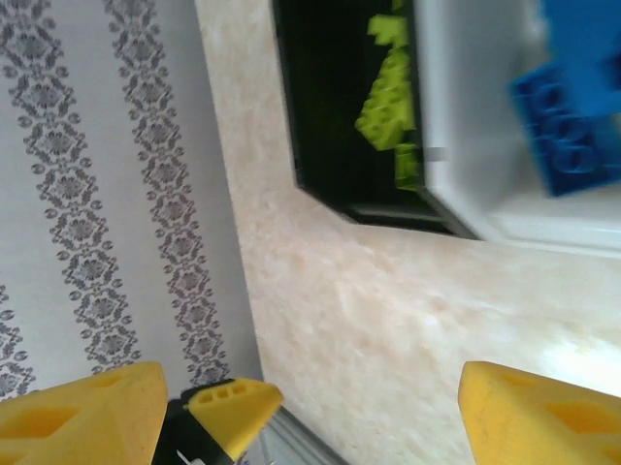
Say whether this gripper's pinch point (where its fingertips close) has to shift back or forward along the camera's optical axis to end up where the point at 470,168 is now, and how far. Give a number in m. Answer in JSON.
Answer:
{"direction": "forward", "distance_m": 0.093}

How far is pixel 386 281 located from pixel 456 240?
88 mm

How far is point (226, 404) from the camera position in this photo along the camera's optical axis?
0.858 feet

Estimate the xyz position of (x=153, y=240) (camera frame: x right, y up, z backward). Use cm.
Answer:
(-24.4, -0.6, -59.1)

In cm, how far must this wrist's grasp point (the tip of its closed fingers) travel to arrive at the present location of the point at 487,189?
15.0

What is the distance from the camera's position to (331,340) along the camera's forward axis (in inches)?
17.67

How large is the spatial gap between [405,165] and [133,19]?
495mm

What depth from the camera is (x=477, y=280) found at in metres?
0.271

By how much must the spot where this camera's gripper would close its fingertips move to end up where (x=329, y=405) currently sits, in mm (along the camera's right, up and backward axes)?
(24, -183, -399)

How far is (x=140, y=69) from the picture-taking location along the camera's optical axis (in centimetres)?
55.4

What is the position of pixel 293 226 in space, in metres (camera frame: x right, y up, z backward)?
(-0.020, 0.012, -0.456)

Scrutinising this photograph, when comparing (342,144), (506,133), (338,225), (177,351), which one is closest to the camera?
(506,133)

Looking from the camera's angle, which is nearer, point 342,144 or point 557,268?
point 557,268

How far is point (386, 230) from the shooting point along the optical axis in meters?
0.332

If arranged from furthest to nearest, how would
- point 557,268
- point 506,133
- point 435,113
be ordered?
point 557,268, point 506,133, point 435,113

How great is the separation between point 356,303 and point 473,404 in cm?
30.8

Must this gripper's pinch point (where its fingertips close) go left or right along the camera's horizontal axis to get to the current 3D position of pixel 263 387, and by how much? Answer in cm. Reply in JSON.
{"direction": "left", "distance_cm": 3.5}

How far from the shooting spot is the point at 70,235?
525mm

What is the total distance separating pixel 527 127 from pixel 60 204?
55.4cm

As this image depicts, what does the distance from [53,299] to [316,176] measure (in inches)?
17.74

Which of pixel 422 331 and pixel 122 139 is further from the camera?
pixel 122 139

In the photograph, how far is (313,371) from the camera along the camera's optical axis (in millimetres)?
504

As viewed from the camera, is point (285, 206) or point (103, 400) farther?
point (285, 206)

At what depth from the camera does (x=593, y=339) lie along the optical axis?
0.218 meters

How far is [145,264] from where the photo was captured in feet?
1.927

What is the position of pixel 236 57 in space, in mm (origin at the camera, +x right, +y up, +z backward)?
(-92, 221, -467)

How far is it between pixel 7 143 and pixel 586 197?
0.600 meters
